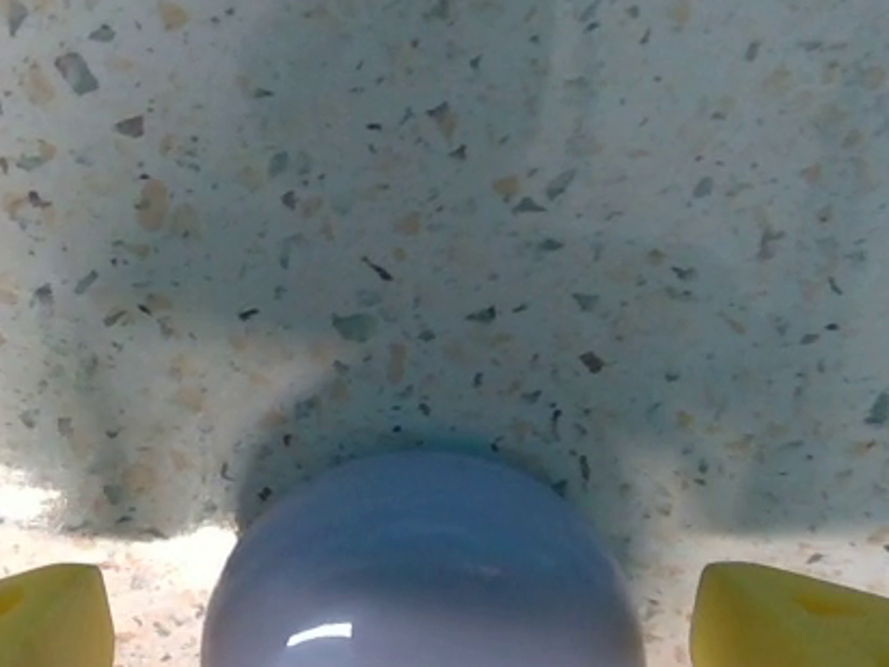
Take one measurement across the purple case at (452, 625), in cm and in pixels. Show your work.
Actual span ~ 4.6 cm
Edge pixels: (203, 625), (637, 625)
Span in the image = 637 - 203 = 434 px
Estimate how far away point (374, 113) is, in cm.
8.9
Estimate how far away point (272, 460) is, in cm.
10.1
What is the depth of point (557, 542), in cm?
8.5
